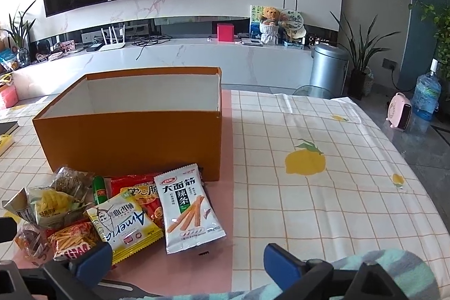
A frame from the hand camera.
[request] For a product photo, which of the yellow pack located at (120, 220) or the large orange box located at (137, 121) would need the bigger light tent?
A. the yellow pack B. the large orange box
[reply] B.
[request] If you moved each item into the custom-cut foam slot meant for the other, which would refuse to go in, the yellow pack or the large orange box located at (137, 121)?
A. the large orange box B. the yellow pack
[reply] A.
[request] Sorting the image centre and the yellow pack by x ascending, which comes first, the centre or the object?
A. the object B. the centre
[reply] A.
